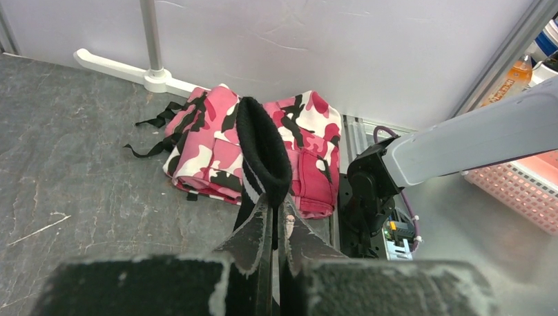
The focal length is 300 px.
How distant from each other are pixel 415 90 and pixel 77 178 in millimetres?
671

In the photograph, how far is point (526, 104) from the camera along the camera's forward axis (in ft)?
0.880

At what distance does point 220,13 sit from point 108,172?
360mm

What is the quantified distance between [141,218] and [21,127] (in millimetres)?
280

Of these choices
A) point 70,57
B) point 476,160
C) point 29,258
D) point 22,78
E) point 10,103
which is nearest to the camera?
point 476,160

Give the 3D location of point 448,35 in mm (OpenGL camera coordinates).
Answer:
(331, 239, -580)

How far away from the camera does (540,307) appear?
449 mm

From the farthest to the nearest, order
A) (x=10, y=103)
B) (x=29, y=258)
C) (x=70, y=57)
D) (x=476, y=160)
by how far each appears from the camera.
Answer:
1. (x=70, y=57)
2. (x=10, y=103)
3. (x=29, y=258)
4. (x=476, y=160)

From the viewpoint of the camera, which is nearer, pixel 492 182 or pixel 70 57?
pixel 492 182

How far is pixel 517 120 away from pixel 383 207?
196mm

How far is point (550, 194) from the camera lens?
513 millimetres

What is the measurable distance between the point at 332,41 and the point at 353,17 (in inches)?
2.33

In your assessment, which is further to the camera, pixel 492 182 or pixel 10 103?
pixel 492 182

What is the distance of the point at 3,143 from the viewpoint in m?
0.464

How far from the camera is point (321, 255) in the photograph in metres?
0.073

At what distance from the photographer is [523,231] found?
1.836 ft

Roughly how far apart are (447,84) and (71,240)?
2.431ft

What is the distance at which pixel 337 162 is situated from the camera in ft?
1.841

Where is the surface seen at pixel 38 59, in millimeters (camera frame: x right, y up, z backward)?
(-533, 217, -659)

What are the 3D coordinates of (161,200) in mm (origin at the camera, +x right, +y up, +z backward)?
(-177, -65, -448)

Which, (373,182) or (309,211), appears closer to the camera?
(373,182)

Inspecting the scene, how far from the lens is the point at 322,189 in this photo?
18.89 inches

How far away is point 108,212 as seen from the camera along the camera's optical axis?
0.417m
